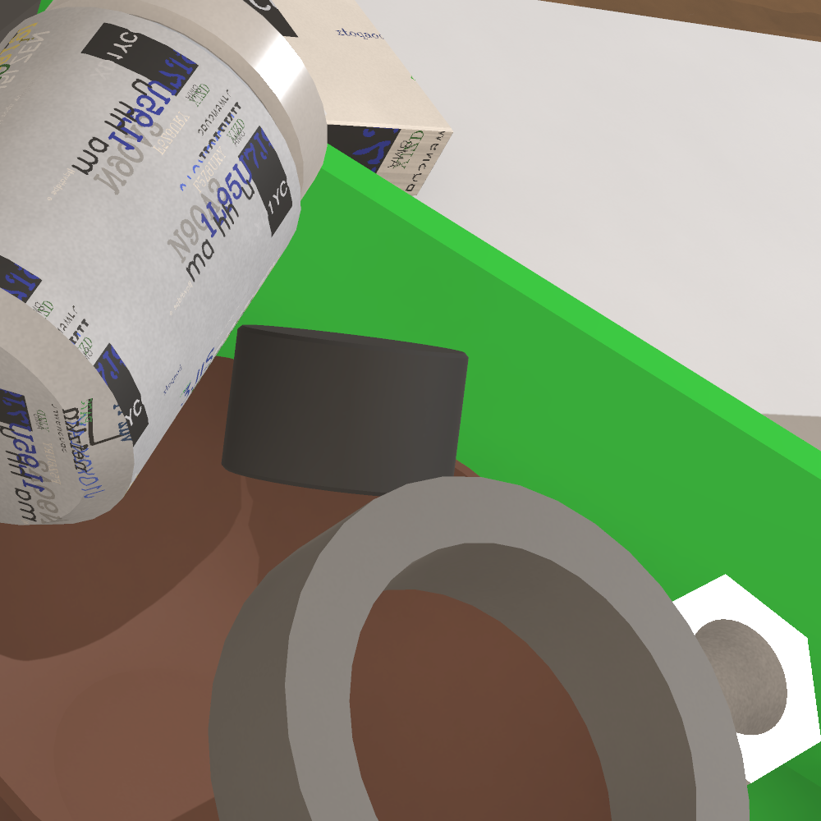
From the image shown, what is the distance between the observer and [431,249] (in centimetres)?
61.5

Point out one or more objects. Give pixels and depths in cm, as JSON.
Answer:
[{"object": "jar", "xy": [133, 227], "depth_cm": 47.3}]

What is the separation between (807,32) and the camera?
2.799 meters

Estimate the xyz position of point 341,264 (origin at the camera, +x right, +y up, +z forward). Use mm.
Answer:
(-16, 34, 624)

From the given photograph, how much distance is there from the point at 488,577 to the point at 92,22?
0.412 feet

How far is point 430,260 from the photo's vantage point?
616mm

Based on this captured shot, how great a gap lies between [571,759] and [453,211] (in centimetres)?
25.3

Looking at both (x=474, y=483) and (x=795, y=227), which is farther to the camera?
(x=795, y=227)

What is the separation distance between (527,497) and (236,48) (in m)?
0.100

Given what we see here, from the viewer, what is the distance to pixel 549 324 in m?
0.615

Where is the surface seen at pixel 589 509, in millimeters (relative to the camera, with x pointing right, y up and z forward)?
(42, -23, 634)

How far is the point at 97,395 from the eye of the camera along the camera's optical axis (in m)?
0.462

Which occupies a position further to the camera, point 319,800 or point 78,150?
point 78,150

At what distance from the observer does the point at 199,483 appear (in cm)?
58.6

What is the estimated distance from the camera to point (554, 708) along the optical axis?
577 mm

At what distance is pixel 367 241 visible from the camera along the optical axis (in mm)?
619

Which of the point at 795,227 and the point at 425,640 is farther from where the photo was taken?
the point at 795,227

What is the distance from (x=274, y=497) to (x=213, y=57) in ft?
0.418
